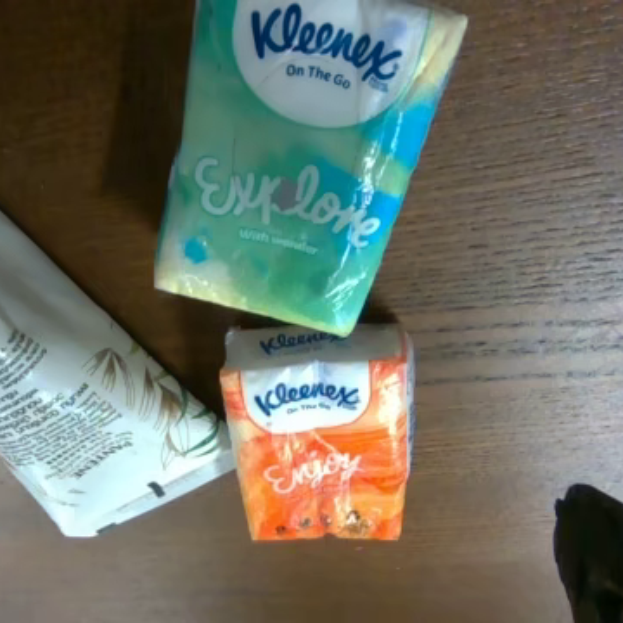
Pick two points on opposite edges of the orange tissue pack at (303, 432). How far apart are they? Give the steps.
Physical span ≈ 5.3 cm
Opposite edges: (233, 433), (411, 431)
Span in pixels = sqrt((411 - 233)^2 + (433 - 431)^2) = 178 px
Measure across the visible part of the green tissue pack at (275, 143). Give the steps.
Physical span ≈ 4.9 cm
Opposite edges: (184, 120), (410, 177)
Span in pixels = sqrt((410 - 184)^2 + (177 - 120)^2) = 233 px
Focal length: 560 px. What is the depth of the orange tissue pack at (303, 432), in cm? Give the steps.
Depth = focal length * physical span / span in pixels = 560 * 5.3 / 178 = 16.7 cm
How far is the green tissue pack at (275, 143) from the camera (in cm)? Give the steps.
Depth = focal length * physical span / span in pixels = 560 * 4.9 / 233 = 11.8 cm
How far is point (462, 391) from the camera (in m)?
0.183
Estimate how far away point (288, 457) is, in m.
0.171
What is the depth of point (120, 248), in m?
0.166
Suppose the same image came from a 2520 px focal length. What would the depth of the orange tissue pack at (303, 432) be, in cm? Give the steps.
Depth = focal length * physical span / span in pixels = 2520 * 5.3 / 178 = 75.0 cm
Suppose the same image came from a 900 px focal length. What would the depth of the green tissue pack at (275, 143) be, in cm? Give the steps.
Depth = focal length * physical span / span in pixels = 900 * 4.9 / 233 = 18.9 cm
